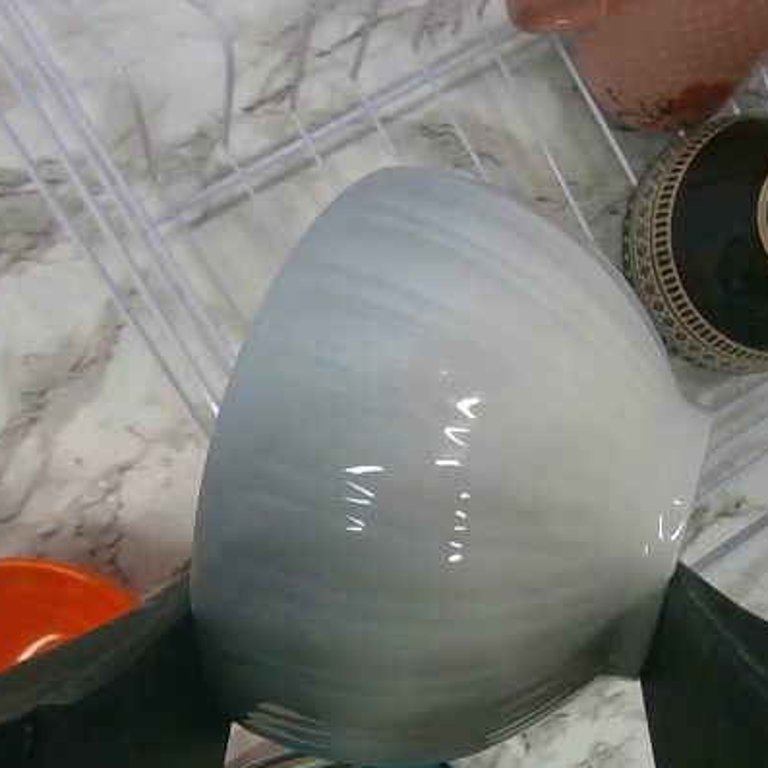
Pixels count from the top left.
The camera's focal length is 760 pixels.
I'd like to know the width of the white bowl. Around 7.0 centimeters across.
Find which of the white bowl and the pinkish mug lies farther from the camera. The pinkish mug, it's more distant.
need distance the white bowl @ [459, 443] to the pinkish mug @ [660, 62] About 25.3 centimeters apart.
